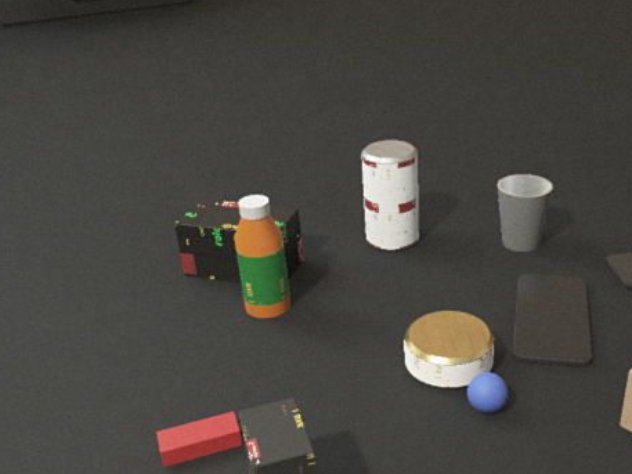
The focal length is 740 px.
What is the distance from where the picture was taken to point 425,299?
0.81 meters

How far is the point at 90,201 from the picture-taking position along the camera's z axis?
43.68 inches

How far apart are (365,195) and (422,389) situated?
29.3 centimetres

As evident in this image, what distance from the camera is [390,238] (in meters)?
0.90

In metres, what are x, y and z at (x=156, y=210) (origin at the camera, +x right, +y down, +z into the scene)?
(-0.218, -0.035, 1.064)

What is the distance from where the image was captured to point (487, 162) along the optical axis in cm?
113.2

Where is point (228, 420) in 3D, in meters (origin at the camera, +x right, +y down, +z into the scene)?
(-0.074, 0.157, 0.638)

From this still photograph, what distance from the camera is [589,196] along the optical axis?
1000 mm

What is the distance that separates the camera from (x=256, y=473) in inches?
19.76

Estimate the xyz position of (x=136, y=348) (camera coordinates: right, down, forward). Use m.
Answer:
(-0.181, 0.114, 0.775)

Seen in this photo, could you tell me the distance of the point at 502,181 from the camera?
884 millimetres

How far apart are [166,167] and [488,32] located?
1.02 metres

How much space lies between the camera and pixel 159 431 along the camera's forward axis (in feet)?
2.08

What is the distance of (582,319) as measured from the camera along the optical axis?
73.4 cm

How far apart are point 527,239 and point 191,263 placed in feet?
1.31
